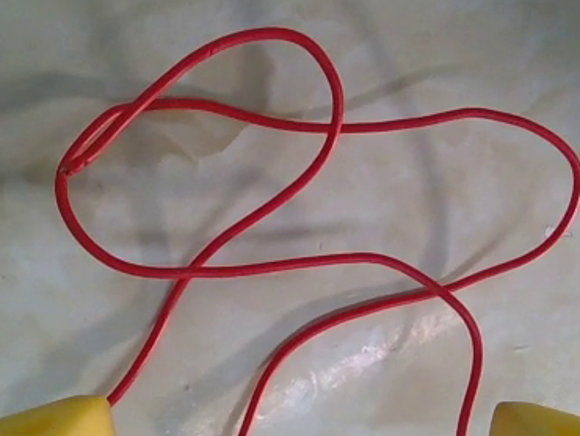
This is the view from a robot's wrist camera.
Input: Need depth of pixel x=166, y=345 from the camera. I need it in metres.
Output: 0.180 metres
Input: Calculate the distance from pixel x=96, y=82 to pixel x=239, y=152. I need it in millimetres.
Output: 44 millimetres
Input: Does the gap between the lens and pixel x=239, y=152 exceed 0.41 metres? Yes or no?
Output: No
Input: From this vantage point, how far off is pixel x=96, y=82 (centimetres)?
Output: 16.6 centimetres
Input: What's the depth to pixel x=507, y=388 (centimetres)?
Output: 22.1 centimetres
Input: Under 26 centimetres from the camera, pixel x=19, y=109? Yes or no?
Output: Yes
